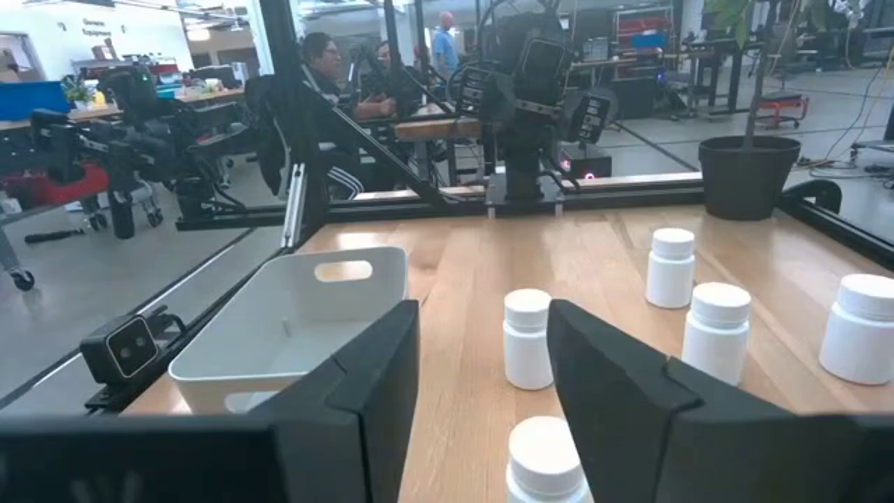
### Which direction, left or right, aligns the end effector with the bottle at (672, 256)?
A) right B) left
A

### distance gripper fingertips→the cap at (525, 302)?
A) 0.239 meters B) 0.496 meters
A

### 0.2 meters forward along the gripper axis — would that still leave it short of the bottle at (672, 256)?
A) Yes B) No
A

